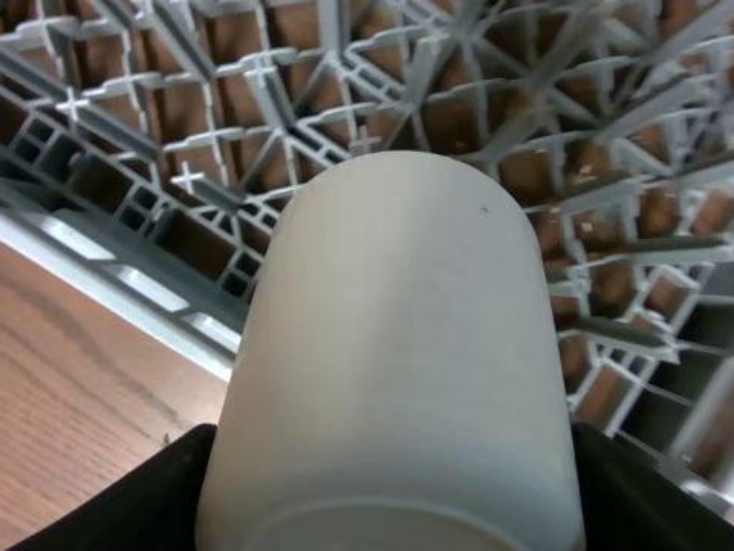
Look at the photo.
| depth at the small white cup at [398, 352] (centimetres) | 7.7 |
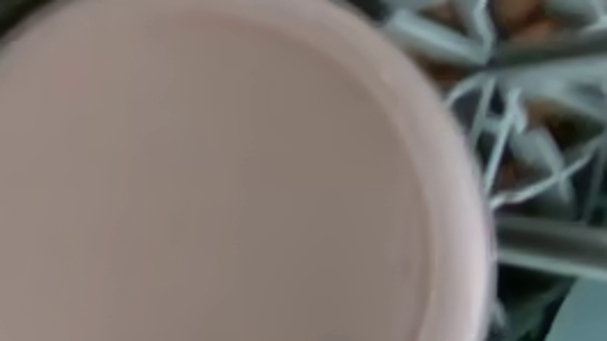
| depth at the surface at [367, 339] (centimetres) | 14.0 |
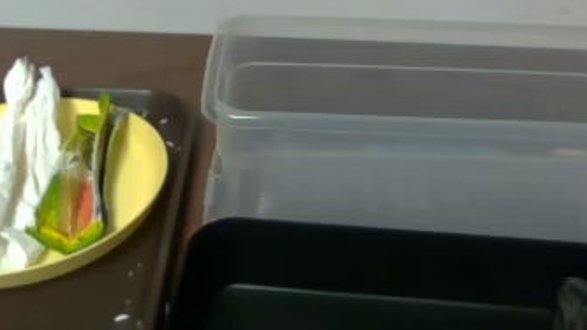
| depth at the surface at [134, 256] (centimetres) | 33.0 |
